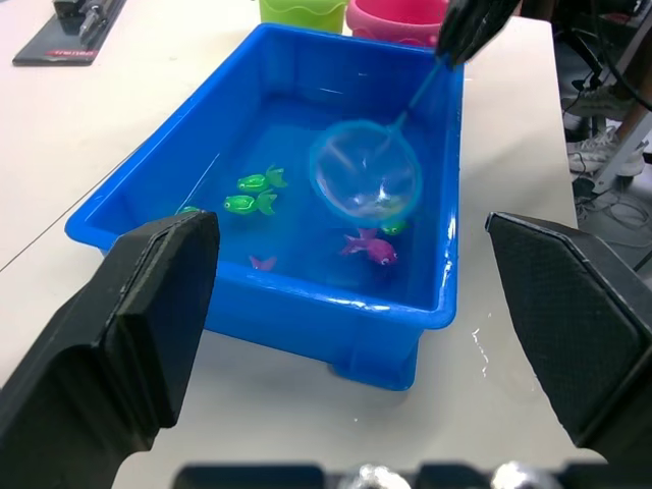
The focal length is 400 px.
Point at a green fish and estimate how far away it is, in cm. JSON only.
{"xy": [238, 204], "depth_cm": 27.8}
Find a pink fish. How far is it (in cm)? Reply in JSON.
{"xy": [381, 252], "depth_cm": 25.6}
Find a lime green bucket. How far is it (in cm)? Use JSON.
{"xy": [313, 14], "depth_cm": 38.4}
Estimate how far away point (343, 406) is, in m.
0.217
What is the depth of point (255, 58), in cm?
33.5
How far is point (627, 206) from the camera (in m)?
1.247
